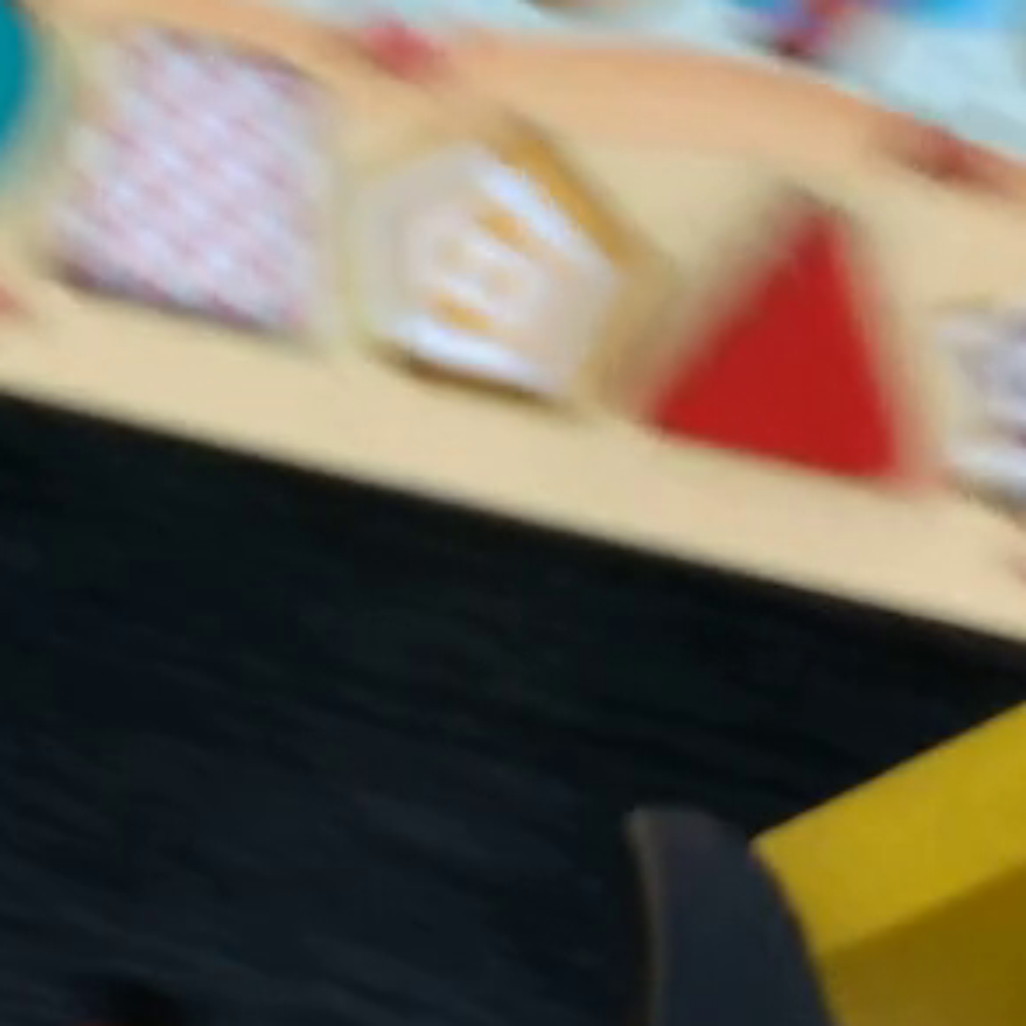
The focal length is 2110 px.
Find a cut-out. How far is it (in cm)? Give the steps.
Pixel: (190, 215)
Endpoints: (175, 311), (240, 49)
Apparent span = √((240 − 175)² + (311 − 49)²) = 270 px
Physical span ≈ 3.4 cm
Depth = focal length × physical span / apparent span = 2110 × 3.4 / 270 = 26.6 cm
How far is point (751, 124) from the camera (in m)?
0.266
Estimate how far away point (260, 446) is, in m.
0.267
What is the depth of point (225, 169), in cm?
27.0
